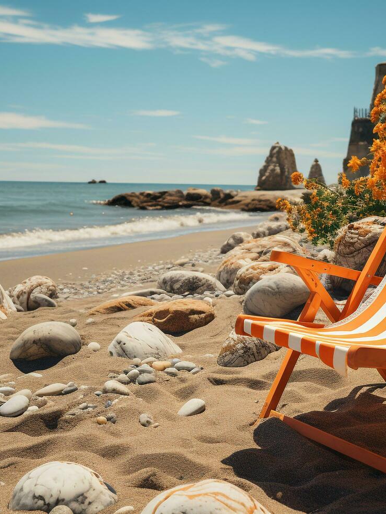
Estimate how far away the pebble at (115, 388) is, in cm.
282.6
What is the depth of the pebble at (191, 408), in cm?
259.4
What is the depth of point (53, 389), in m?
2.885
